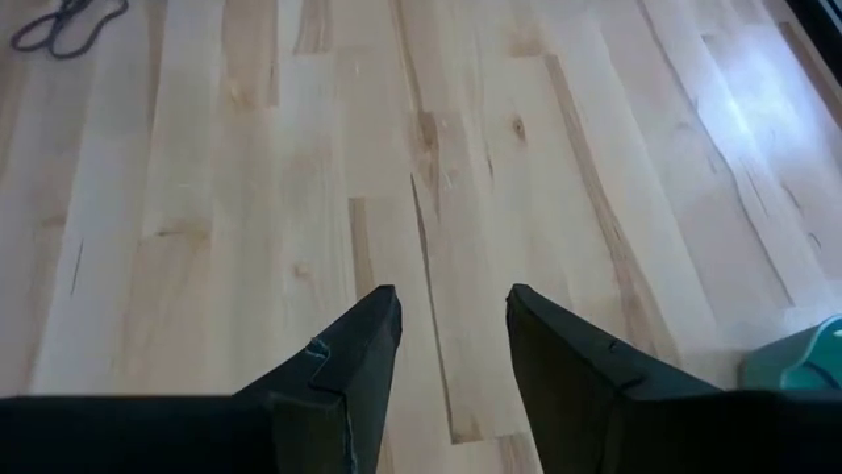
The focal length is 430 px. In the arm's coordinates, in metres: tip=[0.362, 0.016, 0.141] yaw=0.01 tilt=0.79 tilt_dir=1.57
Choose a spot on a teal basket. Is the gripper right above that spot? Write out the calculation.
Teal basket: at (796, 364)
Spot straight below the gripper: (433, 375)
Gap right in the image ≈ 0.175 m
Gap up in the image ≈ 0.001 m
Image right, in the arm's axes = (cos(yaw), sin(yaw)) = (cos(0.01), sin(0.01)) = (1.000, 0.010)
Image up, in the arm's axes = (-sin(yaw), cos(yaw)) = (-0.010, 1.000)
Move = gap right × image right + gap up × image up = 0.175 × (1.000, 0.010) + 0.001 × (-0.010, 1.000) = (0.175, 0.003) m
Target = tip + move = (0.362, 0.016) + (0.175, 0.003) = (0.537, 0.019) m
Distance to move = √(0.175² + 0.003²) = 0.175 m
Lined up (within 0.02 m)? 0.175 ≥ 0.02, so no
